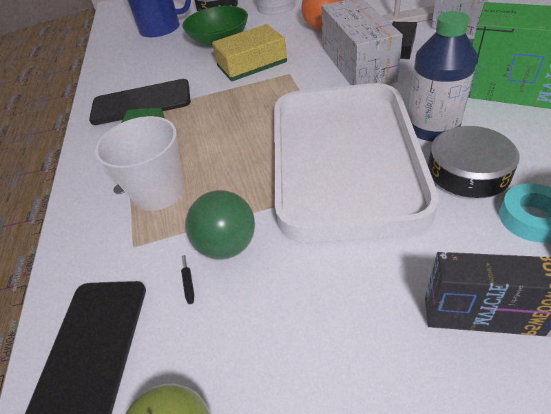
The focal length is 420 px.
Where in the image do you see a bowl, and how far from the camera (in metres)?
(215,23), 0.778 metres

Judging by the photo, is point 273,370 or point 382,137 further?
point 382,137

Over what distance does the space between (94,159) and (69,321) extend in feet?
0.815

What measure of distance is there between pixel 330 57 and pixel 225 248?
0.413 meters

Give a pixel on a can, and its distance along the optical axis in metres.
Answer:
[472, 161], 0.424 metres

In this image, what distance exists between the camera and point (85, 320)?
0.380 meters

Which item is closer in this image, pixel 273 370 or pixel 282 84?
pixel 273 370

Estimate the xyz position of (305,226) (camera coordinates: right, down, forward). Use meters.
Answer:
(0.029, 0.019, 0.405)

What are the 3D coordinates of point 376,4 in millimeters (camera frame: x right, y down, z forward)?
(188, -377, 787)

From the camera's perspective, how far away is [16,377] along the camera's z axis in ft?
1.178

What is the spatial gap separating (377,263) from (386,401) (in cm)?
12.4

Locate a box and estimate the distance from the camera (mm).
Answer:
(361, 42), 548 mm

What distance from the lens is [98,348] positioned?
36.0 cm

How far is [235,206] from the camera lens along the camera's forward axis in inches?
15.13

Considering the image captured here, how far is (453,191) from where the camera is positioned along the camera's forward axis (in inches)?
17.16

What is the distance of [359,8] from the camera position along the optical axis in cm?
61.9

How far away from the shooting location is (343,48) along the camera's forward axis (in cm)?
59.8

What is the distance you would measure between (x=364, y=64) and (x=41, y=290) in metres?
0.470

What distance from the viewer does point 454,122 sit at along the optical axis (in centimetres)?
48.7

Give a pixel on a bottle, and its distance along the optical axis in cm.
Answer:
(442,77), 44.5 cm

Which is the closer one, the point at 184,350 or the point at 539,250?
the point at 184,350
